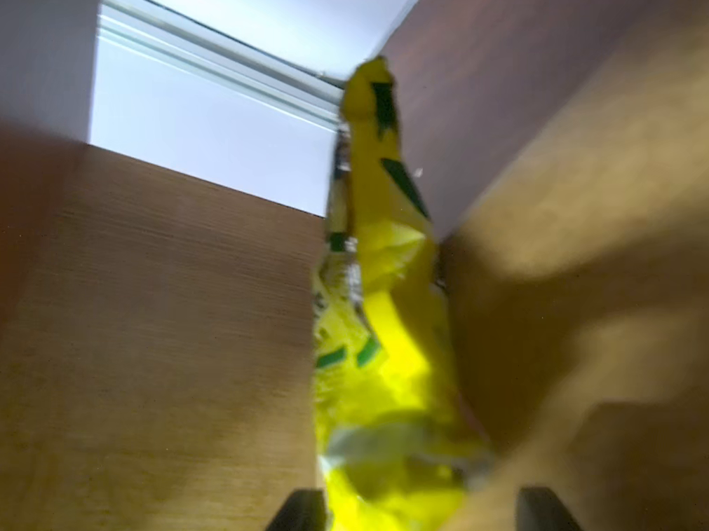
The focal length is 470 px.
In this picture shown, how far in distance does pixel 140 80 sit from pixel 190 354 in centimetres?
29.2

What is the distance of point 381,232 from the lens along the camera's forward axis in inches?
4.74

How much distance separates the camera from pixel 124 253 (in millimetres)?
242

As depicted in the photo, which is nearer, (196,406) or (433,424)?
(433,424)

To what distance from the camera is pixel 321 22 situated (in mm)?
389

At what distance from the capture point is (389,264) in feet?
0.39

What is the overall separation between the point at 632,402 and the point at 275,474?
0.17 metres

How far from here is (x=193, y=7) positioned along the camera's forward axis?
39.3 cm

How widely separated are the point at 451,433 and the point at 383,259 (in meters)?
0.04

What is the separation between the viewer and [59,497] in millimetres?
186

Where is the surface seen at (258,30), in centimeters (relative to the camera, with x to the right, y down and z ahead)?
(-8.1, -19.0, 40.7)

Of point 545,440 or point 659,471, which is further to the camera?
point 545,440

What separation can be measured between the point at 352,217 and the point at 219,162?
1.208 ft

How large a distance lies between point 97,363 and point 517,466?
0.584 ft

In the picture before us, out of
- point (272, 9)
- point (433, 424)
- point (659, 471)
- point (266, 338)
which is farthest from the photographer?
point (272, 9)

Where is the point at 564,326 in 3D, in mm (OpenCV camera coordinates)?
(56, 15, 122)

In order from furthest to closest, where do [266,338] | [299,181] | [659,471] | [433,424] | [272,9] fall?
[299,181] > [272,9] > [266,338] > [433,424] > [659,471]

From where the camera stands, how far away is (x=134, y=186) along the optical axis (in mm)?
263

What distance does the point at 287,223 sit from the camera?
302 millimetres

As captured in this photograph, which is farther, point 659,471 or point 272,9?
point 272,9

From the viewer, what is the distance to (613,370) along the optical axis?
105mm

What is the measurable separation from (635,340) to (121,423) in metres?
0.20

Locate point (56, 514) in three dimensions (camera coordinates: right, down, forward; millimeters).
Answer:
(-108, 84, 184)
